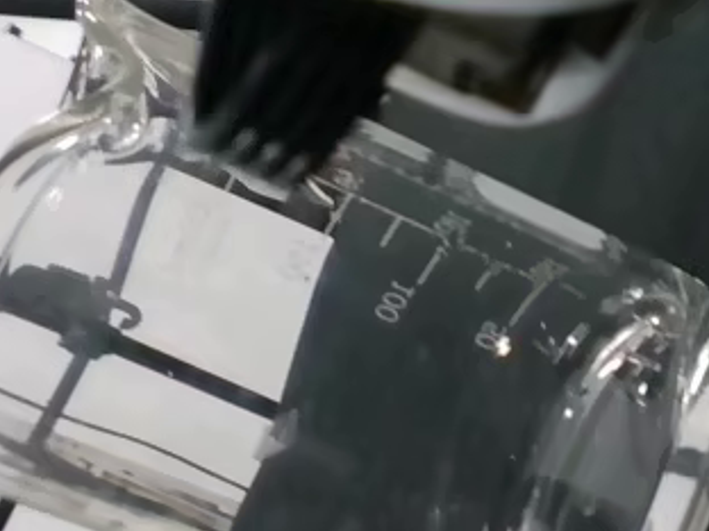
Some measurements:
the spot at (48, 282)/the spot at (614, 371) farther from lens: The spot at (614, 371).
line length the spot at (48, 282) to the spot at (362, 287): 0.039 meters.
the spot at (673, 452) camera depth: 0.181 meters.
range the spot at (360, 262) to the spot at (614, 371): 0.040 meters.
